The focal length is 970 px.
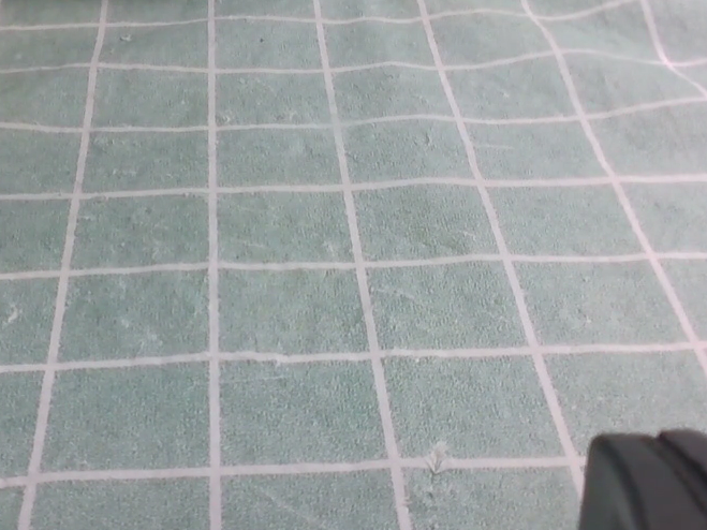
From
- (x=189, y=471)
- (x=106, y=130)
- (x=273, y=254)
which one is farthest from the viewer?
(x=106, y=130)

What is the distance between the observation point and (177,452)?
26.0 cm

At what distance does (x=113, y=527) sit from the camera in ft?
0.794

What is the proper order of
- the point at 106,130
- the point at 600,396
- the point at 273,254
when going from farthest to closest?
1. the point at 106,130
2. the point at 273,254
3. the point at 600,396

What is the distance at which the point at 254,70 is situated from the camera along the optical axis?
0.402m

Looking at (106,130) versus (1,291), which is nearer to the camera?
(1,291)

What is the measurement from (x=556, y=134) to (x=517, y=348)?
0.114 metres

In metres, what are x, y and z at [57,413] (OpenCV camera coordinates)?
(-0.083, 0.042, 0.267)

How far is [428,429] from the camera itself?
272 millimetres

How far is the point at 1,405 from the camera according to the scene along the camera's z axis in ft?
0.876

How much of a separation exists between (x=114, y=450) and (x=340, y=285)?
91 millimetres

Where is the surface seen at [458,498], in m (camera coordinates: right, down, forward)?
(0.027, 0.061, 0.256)

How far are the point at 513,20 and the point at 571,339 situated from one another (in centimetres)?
19.0

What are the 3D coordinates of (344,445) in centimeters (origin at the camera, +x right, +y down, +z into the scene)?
(-0.2, 4.9, 26.6)

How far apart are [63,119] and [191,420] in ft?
0.515

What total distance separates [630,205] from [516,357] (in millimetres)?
87

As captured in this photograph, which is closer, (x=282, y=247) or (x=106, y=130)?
(x=282, y=247)

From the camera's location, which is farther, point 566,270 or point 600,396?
point 566,270

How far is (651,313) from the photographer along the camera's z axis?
0.310 meters

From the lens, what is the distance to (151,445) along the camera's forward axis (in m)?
0.261

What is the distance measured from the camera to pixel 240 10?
434 millimetres

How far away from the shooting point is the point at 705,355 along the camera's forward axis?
299 mm

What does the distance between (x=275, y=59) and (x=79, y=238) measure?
13.2cm
